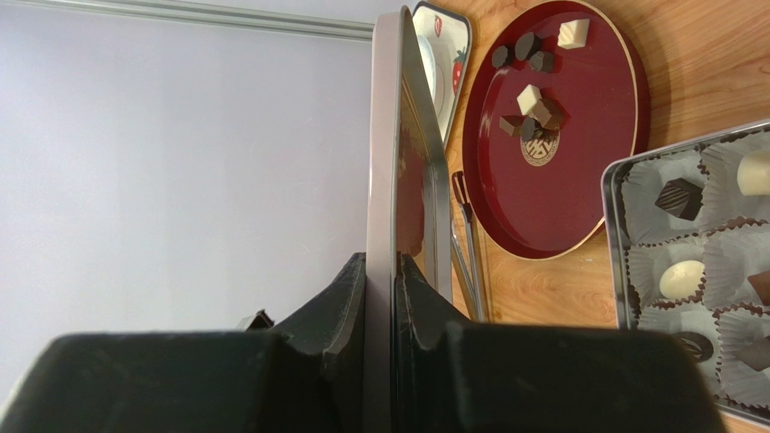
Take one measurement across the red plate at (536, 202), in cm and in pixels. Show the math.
Real size ≈ 29.1 cm
Edges: (490, 236), (610, 21)
Size in pixels = √((610 - 490)² + (236 - 21)²) = 246 px
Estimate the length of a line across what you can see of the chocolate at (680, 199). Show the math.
Real size ≈ 2.8 cm
Edges: (672, 215), (689, 182)
Size in pixels = √((689 - 672)² + (215 - 182)²) = 37 px
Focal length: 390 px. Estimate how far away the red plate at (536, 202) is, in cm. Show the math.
Distance = focal length · real size / size in pixels = 390 · 29.1 / 246 = 46.1 cm
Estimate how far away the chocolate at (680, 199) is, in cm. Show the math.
Distance = focal length · real size / size in pixels = 390 · 2.8 / 37 = 29.5 cm
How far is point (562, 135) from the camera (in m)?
0.445
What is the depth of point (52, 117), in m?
0.765
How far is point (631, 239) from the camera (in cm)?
33.0
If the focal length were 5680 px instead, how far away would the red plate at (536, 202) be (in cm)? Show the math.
Distance = focal length · real size / size in pixels = 5680 · 29.1 / 246 = 671.9 cm
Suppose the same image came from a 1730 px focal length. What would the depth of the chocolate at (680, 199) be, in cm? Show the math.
Distance = focal length · real size / size in pixels = 1730 · 2.8 / 37 = 130.9 cm
